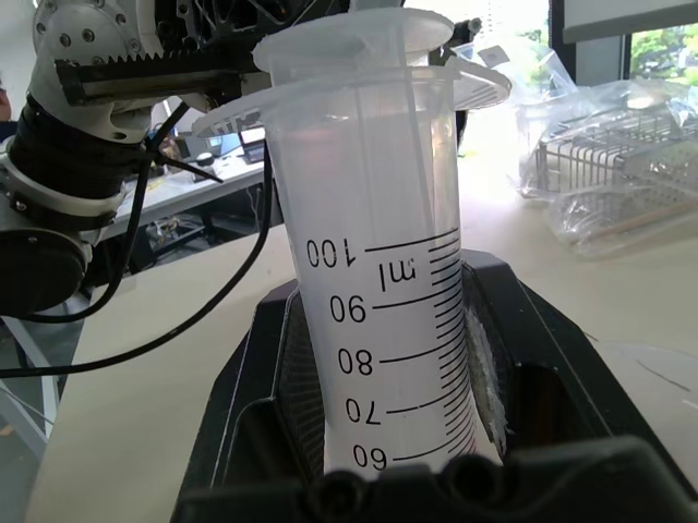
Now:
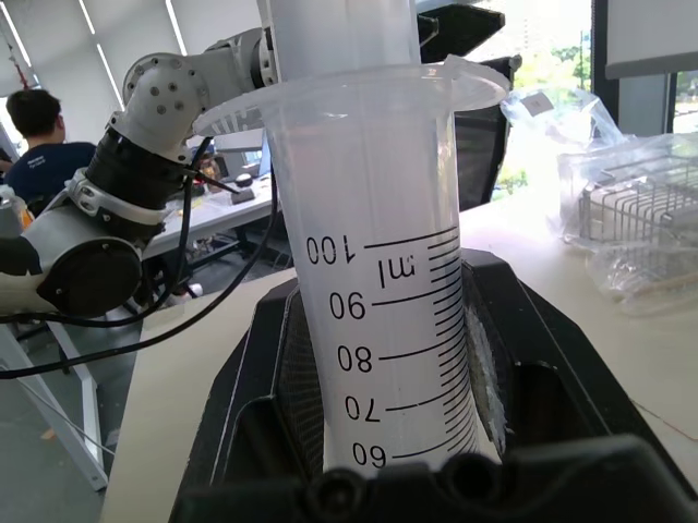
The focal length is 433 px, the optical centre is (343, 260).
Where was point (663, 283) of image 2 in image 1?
[617, 225]
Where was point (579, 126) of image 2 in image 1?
[535, 78]
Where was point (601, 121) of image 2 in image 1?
[557, 75]
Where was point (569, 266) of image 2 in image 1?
[529, 219]
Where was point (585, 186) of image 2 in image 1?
[541, 137]
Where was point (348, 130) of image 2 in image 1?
moved
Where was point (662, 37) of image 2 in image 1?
out of view
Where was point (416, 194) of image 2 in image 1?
moved
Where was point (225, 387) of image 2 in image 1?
on the gripper
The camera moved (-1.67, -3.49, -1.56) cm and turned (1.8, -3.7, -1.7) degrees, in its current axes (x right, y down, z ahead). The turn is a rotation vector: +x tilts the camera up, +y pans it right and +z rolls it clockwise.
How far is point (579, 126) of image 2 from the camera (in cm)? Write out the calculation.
In image 1: (535, 78)
Lens distortion: small
Corrected for the turn = (535, 78) rotated by (-1.8, 3.7, 1.7) degrees = (572, 95)
Disparity in y = 95 - 126 = -31 px
Pixels from centre = 95 - 260 = -165 px
Depth = (focal length * move down - pixels from centre * move ahead) / disparity = (433 * (-3.49) - (-165) * (-1.56)) / (-31) = (-1511.17 - 257.4) / (-31) = -1768.57 / (-31) = 57.1 cm
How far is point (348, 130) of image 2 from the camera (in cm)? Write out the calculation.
In image 1: it moved, so can't triangulate
Estimated depth: about 6.8 cm
